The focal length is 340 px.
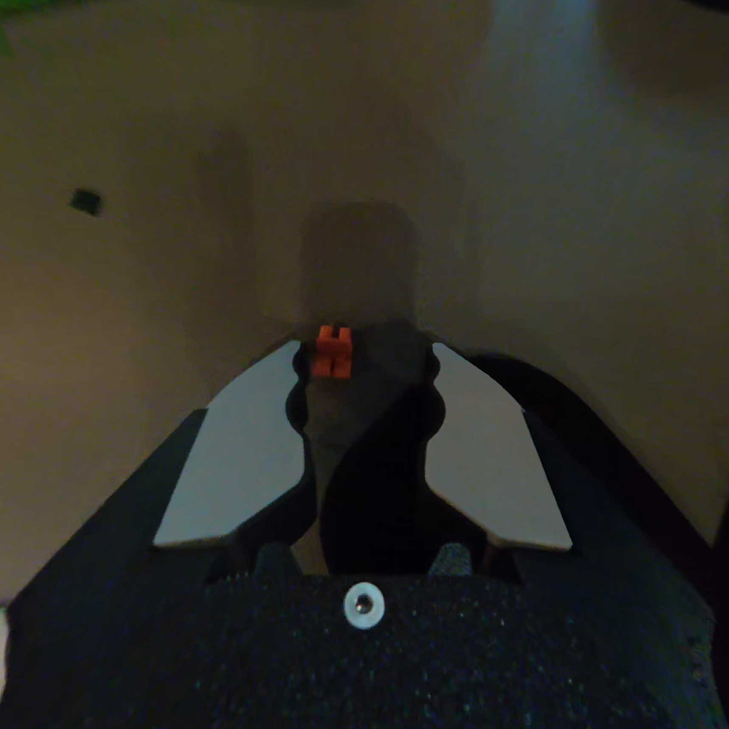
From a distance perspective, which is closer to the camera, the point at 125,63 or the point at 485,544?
the point at 485,544

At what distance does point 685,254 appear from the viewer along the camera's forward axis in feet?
0.494

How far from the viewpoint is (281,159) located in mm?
147

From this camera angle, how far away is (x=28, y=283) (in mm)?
144

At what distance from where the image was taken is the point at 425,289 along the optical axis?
0.487 ft

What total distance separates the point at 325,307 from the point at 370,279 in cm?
2.3

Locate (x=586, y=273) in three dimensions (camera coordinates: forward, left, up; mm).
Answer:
(150, -98, 41)

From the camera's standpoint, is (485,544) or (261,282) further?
(261,282)

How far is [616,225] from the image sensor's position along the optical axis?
0.150 metres

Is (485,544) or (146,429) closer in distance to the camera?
(485,544)

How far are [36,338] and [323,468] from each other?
131 mm

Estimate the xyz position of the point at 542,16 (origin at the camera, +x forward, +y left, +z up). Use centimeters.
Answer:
(14.9, -7.8, 15.1)

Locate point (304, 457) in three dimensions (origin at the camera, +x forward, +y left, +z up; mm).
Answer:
(77, 13, -21)

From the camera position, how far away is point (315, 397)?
14.7 cm

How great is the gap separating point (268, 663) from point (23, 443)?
0.164m

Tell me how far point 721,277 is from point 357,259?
163 millimetres

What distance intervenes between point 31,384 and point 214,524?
0.138 meters

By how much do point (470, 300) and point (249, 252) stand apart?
9.7cm

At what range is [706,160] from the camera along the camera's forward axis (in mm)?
151

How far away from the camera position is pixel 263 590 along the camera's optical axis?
0.050 meters

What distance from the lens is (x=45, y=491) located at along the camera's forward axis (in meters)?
0.144
